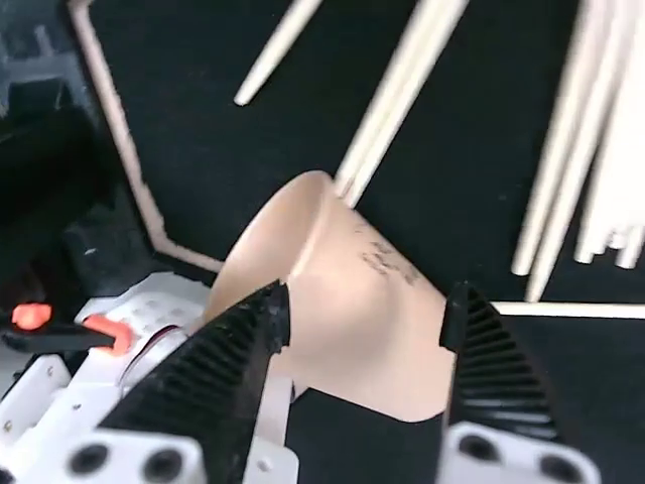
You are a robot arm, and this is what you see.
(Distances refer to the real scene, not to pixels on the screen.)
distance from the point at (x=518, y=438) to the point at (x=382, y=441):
214 millimetres
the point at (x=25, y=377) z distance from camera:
199 millimetres
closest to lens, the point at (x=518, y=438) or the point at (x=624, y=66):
the point at (x=518, y=438)
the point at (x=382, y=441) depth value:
274 millimetres
